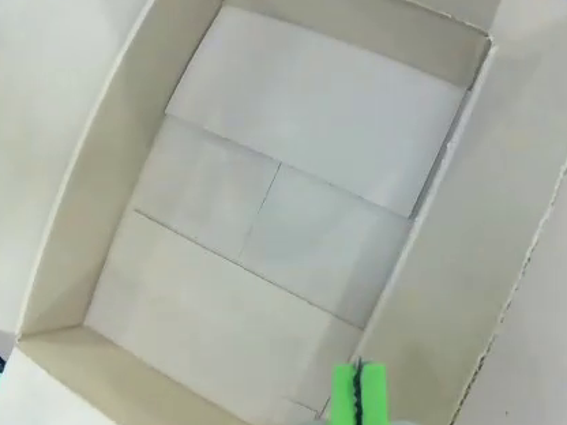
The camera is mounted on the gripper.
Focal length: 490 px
<question>what is distance of the point at (x=436, y=345) to the camera
In millimeters, please. Number only.</question>
<answer>208</answer>
<question>Is the separation between the point at (x=419, y=348) and the camera under 430 millimetres? True or false?</question>
<answer>True</answer>
<question>Please tell me the depth of the point at (x=364, y=373) as seen from the camera. In millimeters, please. Number only.</question>
<answer>128</answer>
<question>The point at (x=183, y=97) vs the point at (x=394, y=41): is the first one nearer the camera? True or false?</question>
<answer>False</answer>
